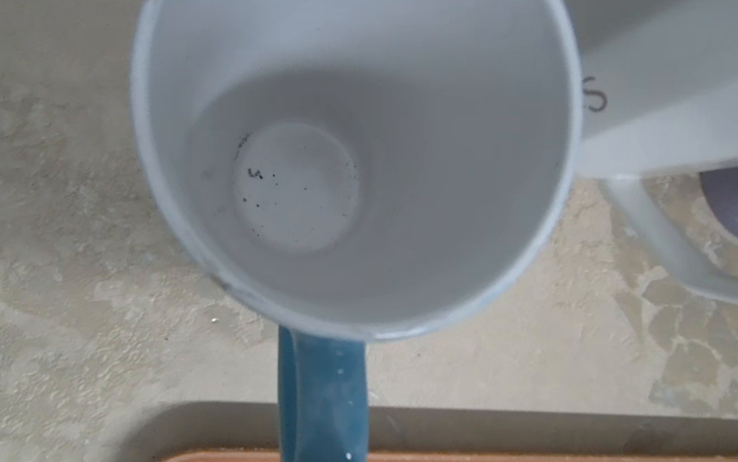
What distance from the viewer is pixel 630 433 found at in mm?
217

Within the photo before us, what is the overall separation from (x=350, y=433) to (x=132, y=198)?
122 millimetres

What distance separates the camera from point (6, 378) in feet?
0.484

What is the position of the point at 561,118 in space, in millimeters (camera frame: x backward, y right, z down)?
(-73, 28, -15)

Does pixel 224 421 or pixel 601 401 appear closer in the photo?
pixel 224 421

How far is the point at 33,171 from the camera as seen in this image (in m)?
0.156

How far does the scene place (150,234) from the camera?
0.542ft

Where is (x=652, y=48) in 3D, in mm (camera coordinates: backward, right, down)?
(-127, 69, -42)

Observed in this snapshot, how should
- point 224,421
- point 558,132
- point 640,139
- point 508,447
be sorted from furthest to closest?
point 508,447, point 224,421, point 640,139, point 558,132

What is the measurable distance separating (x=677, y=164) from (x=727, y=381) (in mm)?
138

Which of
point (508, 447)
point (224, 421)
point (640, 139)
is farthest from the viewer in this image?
point (508, 447)

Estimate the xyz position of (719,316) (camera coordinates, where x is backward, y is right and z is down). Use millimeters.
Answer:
(-235, 160, 38)

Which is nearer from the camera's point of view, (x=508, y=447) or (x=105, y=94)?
(x=105, y=94)

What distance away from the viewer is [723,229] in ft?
0.787

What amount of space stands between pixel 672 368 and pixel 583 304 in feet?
0.173

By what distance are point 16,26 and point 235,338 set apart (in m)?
0.133

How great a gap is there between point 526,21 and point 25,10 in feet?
0.580

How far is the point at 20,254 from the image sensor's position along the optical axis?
152mm

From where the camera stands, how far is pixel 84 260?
158mm

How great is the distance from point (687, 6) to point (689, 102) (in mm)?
22

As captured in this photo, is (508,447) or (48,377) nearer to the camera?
(48,377)

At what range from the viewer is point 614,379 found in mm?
217

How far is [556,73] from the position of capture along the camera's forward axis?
0.073 m
